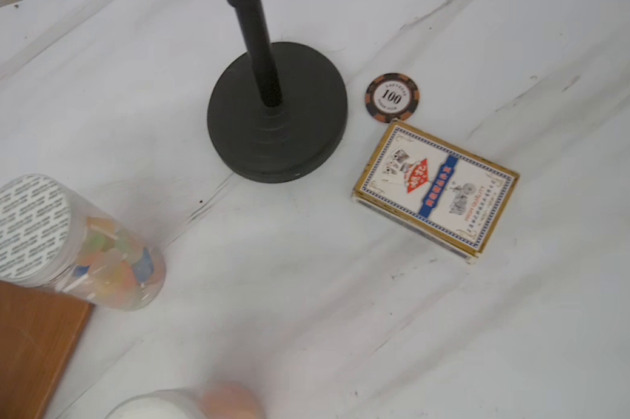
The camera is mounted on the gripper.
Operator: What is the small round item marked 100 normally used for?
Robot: Betting in games like poker
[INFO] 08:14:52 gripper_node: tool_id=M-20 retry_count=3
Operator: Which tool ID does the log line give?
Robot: M-20
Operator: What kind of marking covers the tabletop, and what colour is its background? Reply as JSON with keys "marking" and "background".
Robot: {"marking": "grey marble-like veins", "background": "white"}
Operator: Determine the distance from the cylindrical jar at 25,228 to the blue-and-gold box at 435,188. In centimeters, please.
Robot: 24.3 centimeters.
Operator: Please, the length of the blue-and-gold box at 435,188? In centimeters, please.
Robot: 8.8 centimeters.
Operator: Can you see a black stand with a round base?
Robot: Yes, there is one.
